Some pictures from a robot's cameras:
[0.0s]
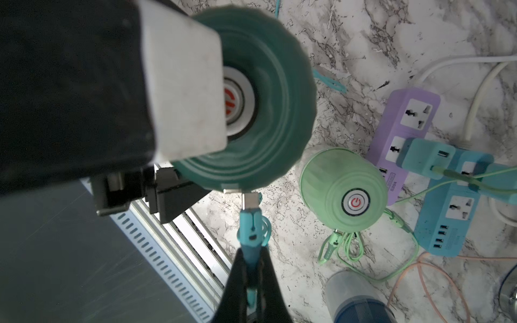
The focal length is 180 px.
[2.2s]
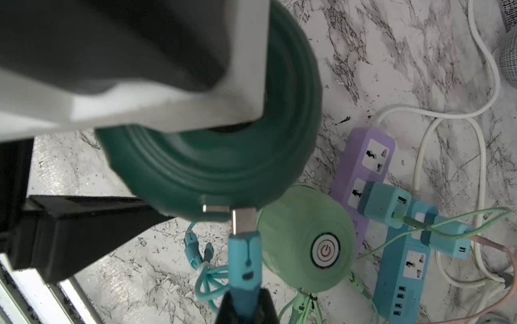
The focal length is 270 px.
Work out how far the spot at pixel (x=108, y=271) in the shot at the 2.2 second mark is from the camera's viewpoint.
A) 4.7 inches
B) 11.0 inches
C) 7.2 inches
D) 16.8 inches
B
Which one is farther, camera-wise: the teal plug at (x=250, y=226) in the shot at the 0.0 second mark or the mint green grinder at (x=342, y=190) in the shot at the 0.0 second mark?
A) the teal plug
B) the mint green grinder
B
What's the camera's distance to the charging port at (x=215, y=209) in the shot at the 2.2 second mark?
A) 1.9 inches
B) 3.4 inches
B
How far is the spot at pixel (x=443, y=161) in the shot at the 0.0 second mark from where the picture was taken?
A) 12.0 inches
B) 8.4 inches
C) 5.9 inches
B
